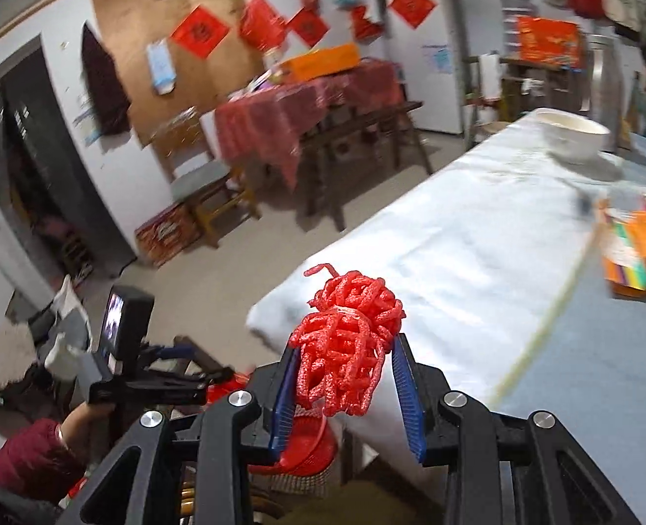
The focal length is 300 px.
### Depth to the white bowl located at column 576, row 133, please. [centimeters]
25 centimetres.

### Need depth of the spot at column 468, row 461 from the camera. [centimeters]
5 centimetres.

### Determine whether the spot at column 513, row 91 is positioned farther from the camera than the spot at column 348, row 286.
Yes.

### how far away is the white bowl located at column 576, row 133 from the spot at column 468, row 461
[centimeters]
41 centimetres.

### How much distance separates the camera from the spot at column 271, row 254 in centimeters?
161 centimetres.

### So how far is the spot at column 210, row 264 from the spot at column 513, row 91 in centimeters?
230 centimetres.

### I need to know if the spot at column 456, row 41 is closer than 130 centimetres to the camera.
No.

